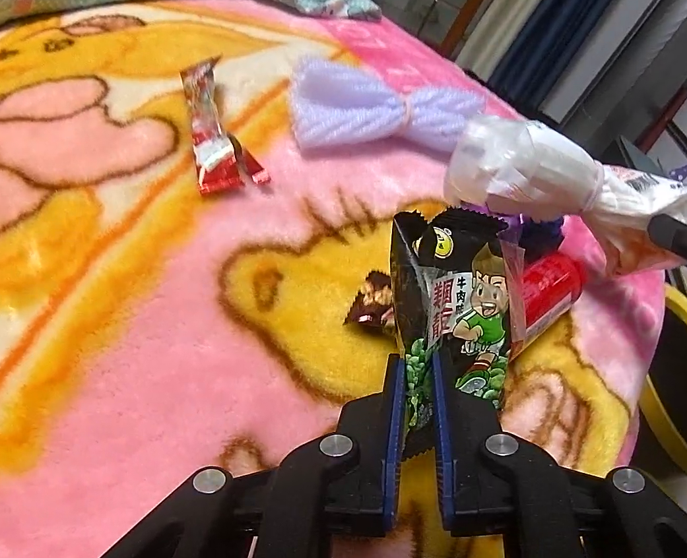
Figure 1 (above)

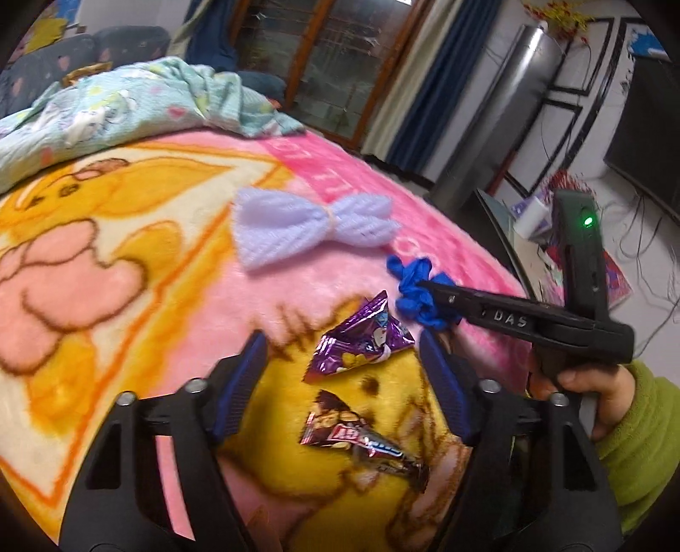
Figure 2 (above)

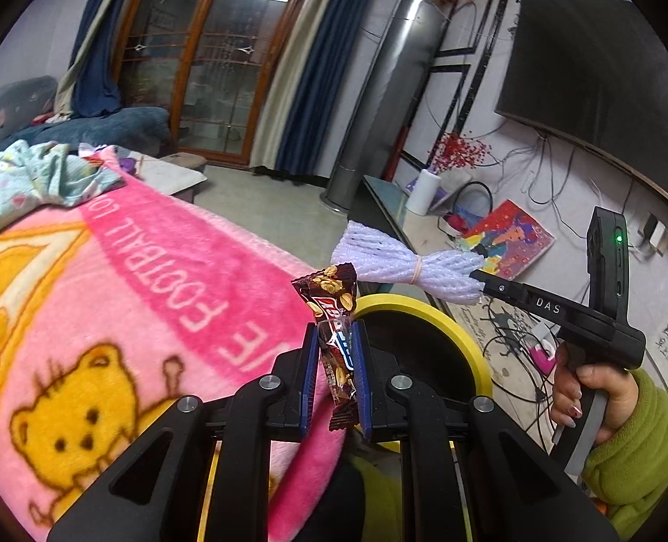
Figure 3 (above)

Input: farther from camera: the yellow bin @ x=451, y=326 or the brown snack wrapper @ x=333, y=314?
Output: The yellow bin
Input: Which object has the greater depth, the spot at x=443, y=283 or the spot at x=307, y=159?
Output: The spot at x=307, y=159
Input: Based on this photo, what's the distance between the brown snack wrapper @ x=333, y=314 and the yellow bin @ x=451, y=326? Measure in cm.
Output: Approximately 38.6 centimetres
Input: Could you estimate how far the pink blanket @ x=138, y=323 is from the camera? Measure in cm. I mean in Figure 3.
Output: Approximately 20.3 centimetres
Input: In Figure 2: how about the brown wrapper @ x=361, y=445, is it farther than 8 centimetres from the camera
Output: Yes
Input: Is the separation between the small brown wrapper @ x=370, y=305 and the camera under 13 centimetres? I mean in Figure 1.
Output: No
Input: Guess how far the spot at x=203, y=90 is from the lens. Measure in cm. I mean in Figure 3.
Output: Approximately 178.7 centimetres
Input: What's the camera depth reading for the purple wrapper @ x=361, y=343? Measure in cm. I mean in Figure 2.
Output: Approximately 15.1 centimetres
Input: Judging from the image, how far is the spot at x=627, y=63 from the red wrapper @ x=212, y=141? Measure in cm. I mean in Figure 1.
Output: Approximately 200.5 centimetres
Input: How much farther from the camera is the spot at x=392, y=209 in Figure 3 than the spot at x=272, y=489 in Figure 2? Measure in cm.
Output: 98.3 centimetres
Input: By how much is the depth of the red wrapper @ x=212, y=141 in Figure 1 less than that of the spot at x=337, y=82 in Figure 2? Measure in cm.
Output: 177.2 centimetres
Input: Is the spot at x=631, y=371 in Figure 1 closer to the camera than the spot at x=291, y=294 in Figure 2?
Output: No
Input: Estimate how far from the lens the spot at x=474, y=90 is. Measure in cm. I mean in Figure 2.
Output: Approximately 154.7 centimetres
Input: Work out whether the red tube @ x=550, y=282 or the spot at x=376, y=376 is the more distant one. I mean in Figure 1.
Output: The red tube @ x=550, y=282
